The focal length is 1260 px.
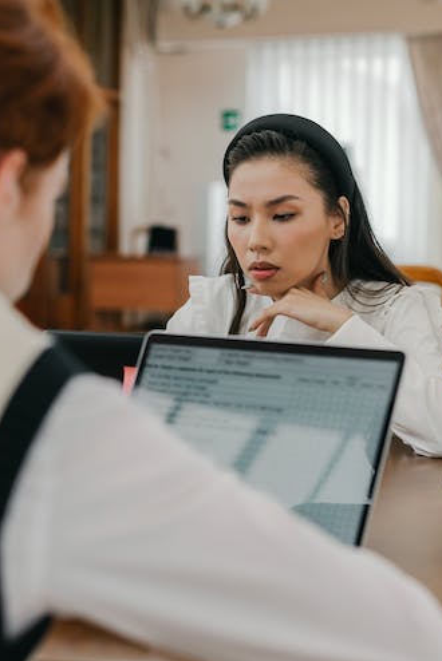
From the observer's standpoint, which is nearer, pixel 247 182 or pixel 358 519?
pixel 358 519

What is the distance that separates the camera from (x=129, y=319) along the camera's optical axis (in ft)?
33.8

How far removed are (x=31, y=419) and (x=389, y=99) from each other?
31.7 ft

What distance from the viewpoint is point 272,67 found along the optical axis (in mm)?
10459

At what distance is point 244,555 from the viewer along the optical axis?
70 centimetres

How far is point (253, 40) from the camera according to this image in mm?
10205

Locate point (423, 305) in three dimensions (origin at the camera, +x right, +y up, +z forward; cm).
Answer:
(31, 4, 195)

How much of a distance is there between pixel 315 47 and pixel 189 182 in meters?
1.52

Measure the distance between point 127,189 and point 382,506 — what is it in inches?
371

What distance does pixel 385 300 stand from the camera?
1968mm

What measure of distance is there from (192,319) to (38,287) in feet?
25.5

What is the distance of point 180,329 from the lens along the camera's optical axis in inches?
81.9

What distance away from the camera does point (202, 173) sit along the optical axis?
10646 mm

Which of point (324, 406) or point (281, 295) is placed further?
point (281, 295)

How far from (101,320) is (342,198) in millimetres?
8256

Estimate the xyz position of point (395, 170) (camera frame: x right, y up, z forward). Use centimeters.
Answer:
(139, 127, 1004)

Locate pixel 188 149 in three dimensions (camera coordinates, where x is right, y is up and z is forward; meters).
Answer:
(-0.28, 1.54, 10.71)

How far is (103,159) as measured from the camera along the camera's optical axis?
1048cm

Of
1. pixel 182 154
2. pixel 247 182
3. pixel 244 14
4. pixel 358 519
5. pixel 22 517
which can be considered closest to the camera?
pixel 22 517

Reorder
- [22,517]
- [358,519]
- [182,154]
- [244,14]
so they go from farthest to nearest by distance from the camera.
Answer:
[182,154] → [244,14] → [358,519] → [22,517]

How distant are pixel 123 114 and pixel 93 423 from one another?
1011 cm

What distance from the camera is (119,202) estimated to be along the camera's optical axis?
10.6 m

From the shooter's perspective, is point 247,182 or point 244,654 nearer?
point 244,654
